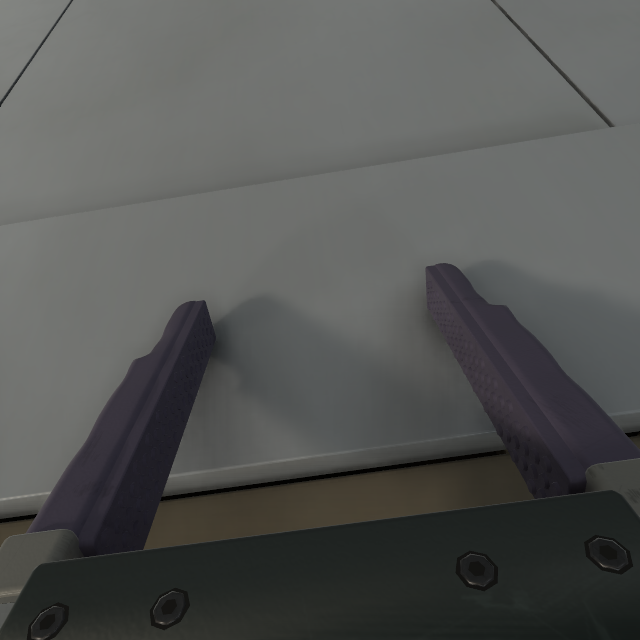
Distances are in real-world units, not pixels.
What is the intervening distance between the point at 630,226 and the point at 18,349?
254 mm

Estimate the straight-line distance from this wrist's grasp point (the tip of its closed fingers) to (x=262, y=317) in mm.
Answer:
24

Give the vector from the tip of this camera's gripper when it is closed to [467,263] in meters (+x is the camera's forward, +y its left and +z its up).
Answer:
(0.013, -0.061, 0.017)

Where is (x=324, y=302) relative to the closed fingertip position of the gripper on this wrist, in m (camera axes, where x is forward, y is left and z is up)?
(0.010, -0.003, 0.001)

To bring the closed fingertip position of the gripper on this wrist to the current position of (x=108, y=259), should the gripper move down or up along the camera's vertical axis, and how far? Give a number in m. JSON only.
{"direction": "up", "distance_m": 0.022}

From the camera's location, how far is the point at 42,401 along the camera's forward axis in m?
0.165

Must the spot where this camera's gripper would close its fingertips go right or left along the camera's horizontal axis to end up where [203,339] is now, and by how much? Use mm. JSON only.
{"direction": "left", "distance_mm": 39}

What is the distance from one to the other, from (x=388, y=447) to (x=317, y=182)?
0.461 ft

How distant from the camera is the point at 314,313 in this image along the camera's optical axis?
175 millimetres

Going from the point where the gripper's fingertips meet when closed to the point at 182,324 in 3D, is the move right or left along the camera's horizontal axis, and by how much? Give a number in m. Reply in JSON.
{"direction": "left", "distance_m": 0.045}

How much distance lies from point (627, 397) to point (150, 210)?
0.714 feet

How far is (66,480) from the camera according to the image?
0.298 ft

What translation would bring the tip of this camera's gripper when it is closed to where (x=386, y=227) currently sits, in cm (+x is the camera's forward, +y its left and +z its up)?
(3.2, -3.1, 3.5)

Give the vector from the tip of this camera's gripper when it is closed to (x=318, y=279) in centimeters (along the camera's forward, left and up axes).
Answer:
(1.8, 0.0, 1.0)

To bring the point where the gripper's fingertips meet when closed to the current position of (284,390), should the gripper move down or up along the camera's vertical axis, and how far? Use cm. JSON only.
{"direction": "down", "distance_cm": 3.1}

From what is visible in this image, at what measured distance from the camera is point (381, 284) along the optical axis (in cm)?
18.0

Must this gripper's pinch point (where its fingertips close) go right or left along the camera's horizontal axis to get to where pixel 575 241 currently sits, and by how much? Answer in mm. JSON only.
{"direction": "right", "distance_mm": 105}

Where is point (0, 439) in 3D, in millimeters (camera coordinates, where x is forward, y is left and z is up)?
(158, 112, -42)

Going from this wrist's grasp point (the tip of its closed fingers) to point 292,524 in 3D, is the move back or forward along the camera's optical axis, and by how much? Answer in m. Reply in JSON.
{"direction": "back", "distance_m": 0.026}

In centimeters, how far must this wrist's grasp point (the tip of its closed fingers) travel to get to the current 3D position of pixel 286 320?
1.5
